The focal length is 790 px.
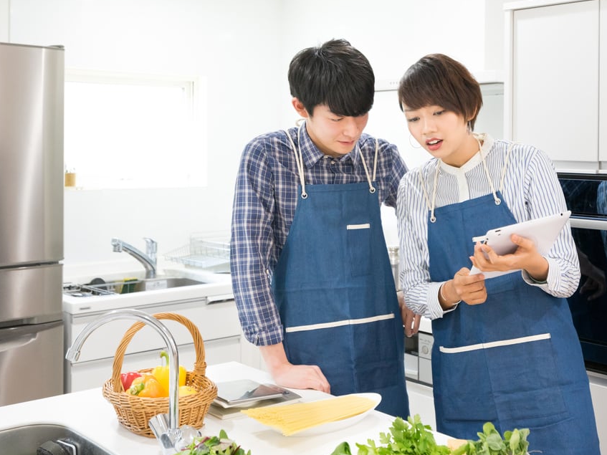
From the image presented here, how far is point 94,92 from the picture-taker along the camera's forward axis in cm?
413

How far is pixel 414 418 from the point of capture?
4.33 feet

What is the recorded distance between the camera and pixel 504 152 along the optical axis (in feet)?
6.24

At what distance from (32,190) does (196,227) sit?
1500 mm

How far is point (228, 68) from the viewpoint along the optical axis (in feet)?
14.6

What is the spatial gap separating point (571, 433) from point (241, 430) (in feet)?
2.60

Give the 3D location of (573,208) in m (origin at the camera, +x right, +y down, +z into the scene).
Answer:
(0.83, -0.06, 2.39)

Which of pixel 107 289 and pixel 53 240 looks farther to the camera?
pixel 107 289

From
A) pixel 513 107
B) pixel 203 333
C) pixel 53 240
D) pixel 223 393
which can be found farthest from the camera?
pixel 203 333

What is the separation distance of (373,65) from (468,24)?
1.10 metres

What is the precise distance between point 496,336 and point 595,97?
2.87 feet

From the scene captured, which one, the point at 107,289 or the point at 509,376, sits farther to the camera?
the point at 107,289

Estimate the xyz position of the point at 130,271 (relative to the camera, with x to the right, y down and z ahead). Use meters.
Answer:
(-0.88, 0.23, 4.05)

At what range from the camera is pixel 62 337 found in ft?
10.5

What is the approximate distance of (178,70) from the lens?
4252 millimetres

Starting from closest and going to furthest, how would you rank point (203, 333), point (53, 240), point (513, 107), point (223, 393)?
point (223, 393) < point (513, 107) < point (53, 240) < point (203, 333)

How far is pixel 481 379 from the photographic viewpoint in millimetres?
1890

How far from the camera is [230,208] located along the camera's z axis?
14.9 ft

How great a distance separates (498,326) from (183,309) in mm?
2022

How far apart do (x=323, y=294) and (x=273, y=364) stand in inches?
8.7

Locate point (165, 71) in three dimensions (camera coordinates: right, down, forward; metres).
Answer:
(-0.72, -0.82, 4.20)

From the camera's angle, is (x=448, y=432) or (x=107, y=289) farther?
(x=107, y=289)

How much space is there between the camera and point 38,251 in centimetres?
303
